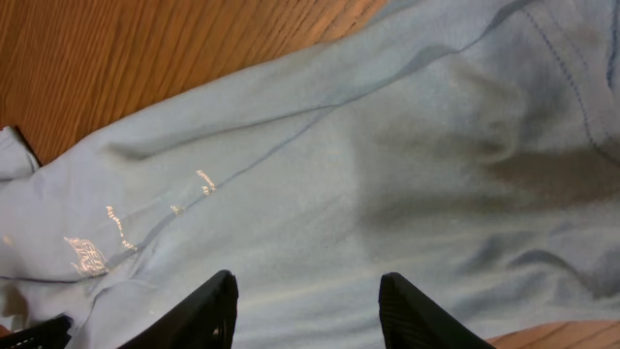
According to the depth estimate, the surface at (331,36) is 17.7 centimeters from the camera.
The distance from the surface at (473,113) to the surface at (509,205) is 5.5 centimeters.
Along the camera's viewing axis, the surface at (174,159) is 24.3 centimeters out.
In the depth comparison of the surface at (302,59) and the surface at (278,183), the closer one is the surface at (302,59).
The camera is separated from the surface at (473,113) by 16.4 centimeters.
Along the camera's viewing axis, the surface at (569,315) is 17.8 centimeters out.
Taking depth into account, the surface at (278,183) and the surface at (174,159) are 8.8 centimeters apart.
